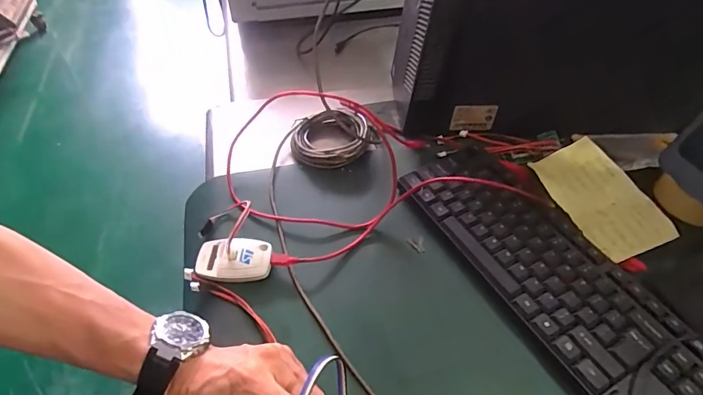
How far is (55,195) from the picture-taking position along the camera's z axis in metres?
1.87

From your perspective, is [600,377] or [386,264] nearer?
[600,377]

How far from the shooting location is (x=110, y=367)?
328 millimetres

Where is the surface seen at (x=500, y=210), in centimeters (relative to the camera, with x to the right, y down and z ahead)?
(16.4, 1.5, 48.6)

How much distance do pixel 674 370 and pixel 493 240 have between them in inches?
7.09

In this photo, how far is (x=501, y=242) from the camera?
458 mm

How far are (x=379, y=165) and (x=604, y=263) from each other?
0.871ft

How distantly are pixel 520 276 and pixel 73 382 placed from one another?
3.887 ft

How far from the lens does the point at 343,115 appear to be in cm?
59.2

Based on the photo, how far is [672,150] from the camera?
450 mm

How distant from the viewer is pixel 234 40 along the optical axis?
0.85m

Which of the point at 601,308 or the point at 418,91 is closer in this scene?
the point at 601,308

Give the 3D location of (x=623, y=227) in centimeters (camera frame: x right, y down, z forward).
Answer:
(29.6, 3.3, 48.3)

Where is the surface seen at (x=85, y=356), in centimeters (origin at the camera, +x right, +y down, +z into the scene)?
(-20.8, 12.4, 32.5)

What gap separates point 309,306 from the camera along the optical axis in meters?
0.42

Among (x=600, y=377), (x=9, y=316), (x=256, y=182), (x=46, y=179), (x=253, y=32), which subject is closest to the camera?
(x=9, y=316)

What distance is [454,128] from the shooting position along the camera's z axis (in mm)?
591

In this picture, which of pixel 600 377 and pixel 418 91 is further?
pixel 418 91

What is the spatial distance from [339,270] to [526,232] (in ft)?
0.66

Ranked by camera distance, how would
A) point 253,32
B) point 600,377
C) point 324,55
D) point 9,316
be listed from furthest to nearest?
point 253,32, point 324,55, point 600,377, point 9,316

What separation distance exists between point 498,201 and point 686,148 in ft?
0.59

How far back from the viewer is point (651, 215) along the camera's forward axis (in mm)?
485

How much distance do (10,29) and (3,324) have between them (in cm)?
236.6
